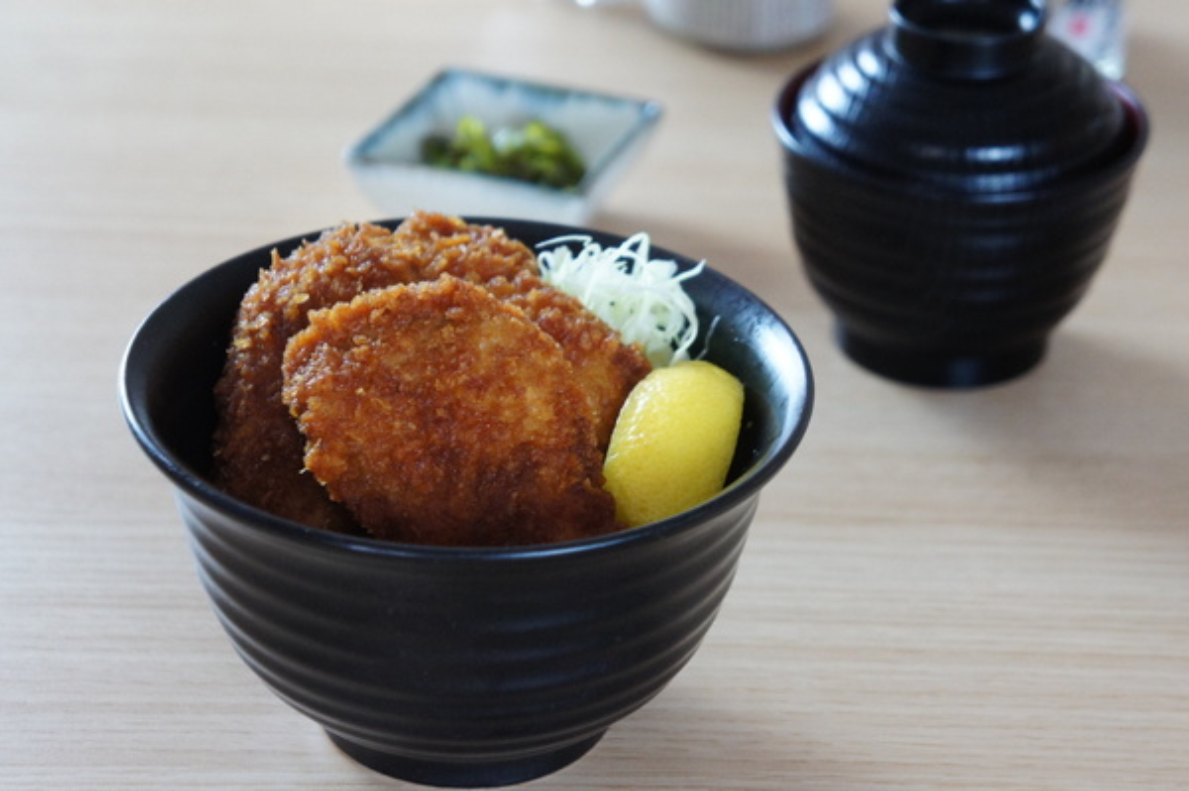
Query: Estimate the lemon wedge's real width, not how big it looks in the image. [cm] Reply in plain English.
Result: I'd estimate 2.4 cm.
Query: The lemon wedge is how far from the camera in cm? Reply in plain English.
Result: It's roughly 43.1 cm from the lens.
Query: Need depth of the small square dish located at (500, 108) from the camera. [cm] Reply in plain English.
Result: Roughly 71.7 cm from the viewpoint.
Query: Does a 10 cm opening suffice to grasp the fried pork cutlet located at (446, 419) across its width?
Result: yes
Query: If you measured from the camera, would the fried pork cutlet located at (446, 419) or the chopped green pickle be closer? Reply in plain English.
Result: The fried pork cutlet is nearer.
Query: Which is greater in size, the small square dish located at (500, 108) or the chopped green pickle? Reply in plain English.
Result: That would be the small square dish.
